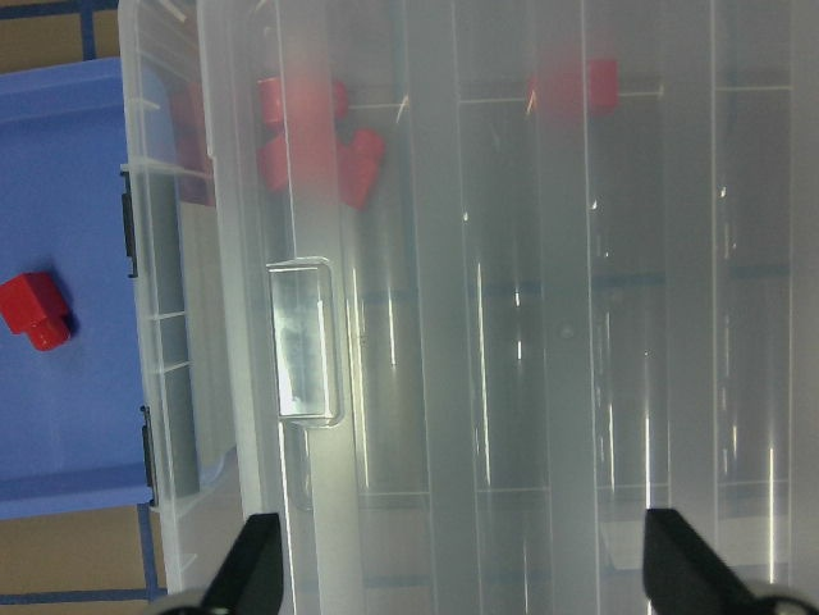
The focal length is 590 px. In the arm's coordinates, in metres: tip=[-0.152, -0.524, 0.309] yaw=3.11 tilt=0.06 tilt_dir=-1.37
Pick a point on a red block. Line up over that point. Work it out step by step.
Red block: at (32, 304)
Where the gripper would land: (437, 360)
Offset right in the image ≈ -0.301 m
Offset up in the image ≈ 0.053 m
Image right, in the arm's axes = (cos(yaw), sin(yaw)) = (cos(3.11), sin(3.11)) = (-1.000, 0.032)
Image up, in the arm's axes = (-sin(yaw), cos(yaw)) = (-0.032, -1.000)
Move = offset right × image right + offset up × image up = -0.301 × (-1.000, 0.032) + 0.053 × (-0.032, -1.000) = (0.299, -0.063) m
New position = tip + move = (-0.152, -0.524) + (0.299, -0.063) = (0.147, -0.587) m
Length of the move = √(0.299² + (-0.063)²) = 0.306 m
Lined up already (within 0.02 m)? 0.306 ≥ 0.02, so no
